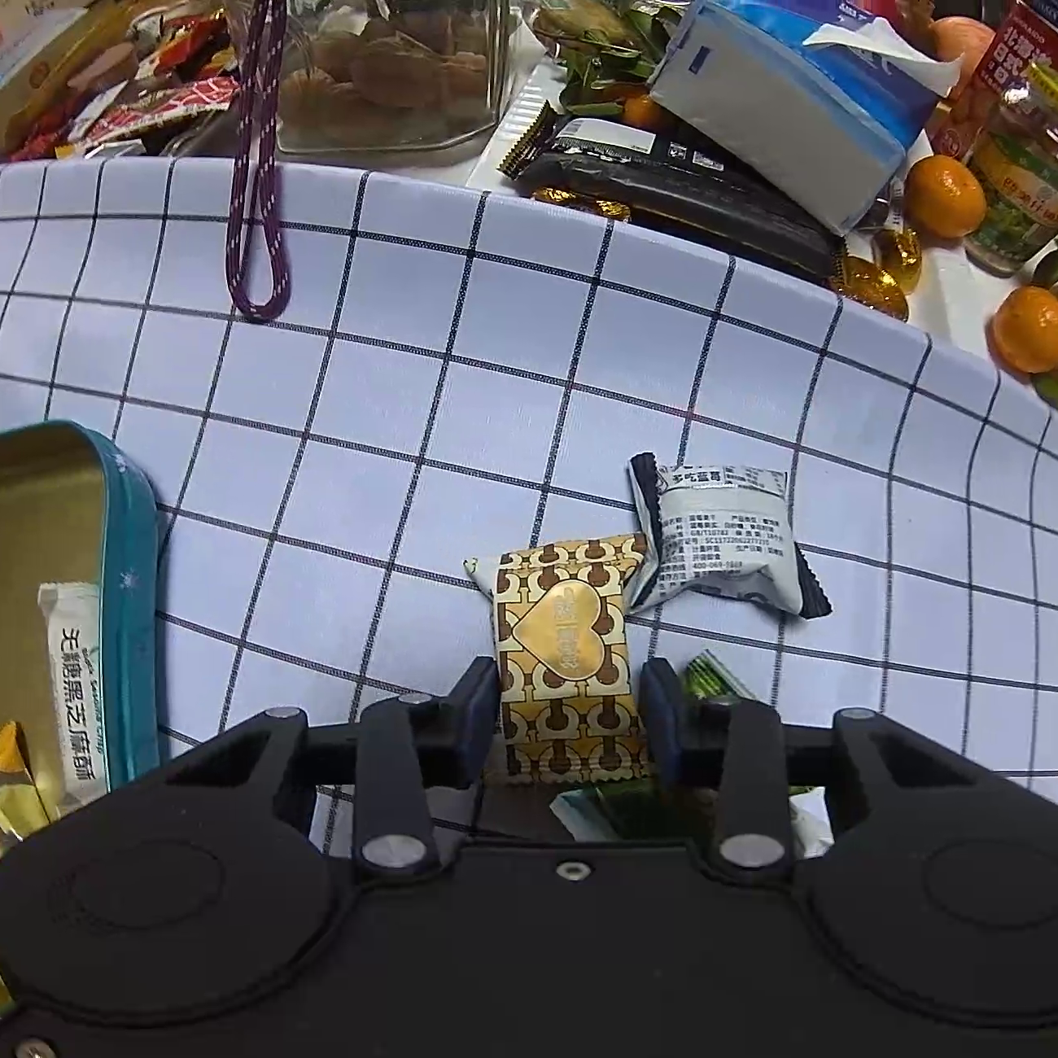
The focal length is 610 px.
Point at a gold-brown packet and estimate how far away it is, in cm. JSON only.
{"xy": [567, 725], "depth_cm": 14.3}
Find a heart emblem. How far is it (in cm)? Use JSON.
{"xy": [558, 633], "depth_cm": 15.1}
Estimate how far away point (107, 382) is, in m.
0.176
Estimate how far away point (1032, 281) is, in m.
0.261
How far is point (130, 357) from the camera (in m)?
0.177
